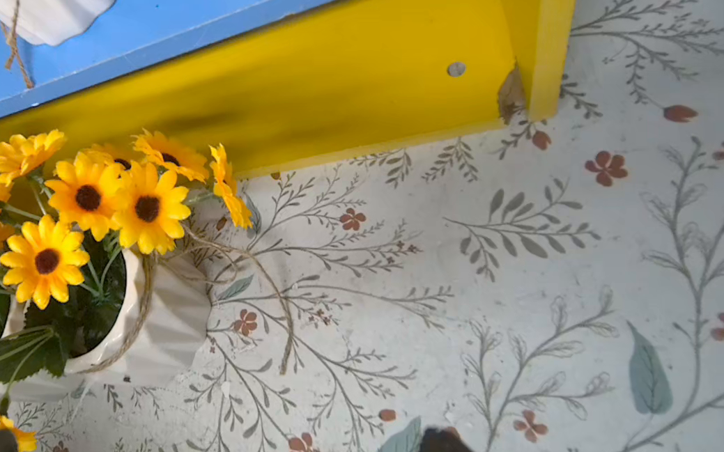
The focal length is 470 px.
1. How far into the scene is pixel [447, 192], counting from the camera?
29.5 cm
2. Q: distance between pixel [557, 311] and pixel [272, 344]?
15.0 cm
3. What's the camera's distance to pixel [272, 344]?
29.0 cm
